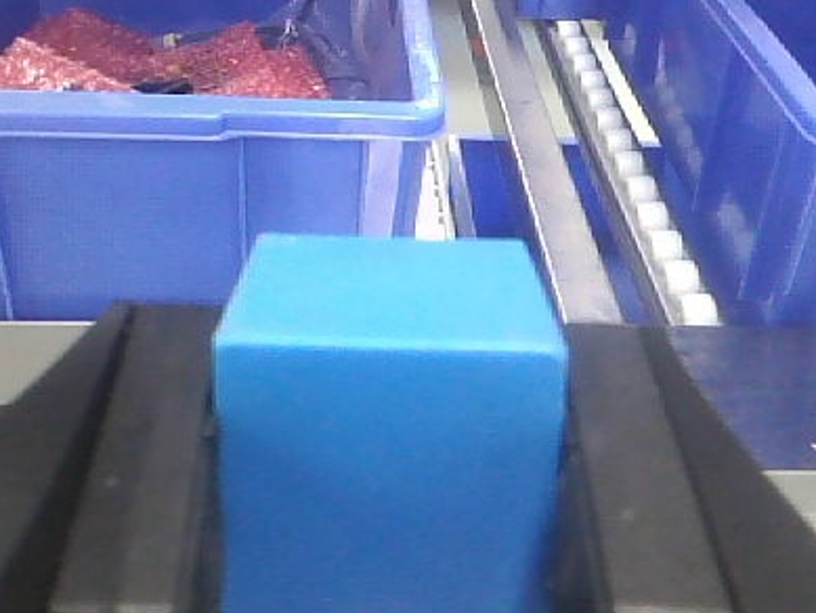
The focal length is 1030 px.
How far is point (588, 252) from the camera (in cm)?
68.6
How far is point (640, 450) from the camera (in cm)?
9.3
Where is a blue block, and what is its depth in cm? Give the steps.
Pixel: (389, 370)
Opposite edges: (223, 440), (559, 446)
Size in the image = √((559 - 223)² + (446 - 440)²) = 336 px
True size ≈ 3.2 cm
Distance from the camera = focal length × true size / size in the image = 1030 × 3.2 / 336 = 9.8 cm
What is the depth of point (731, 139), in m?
0.699
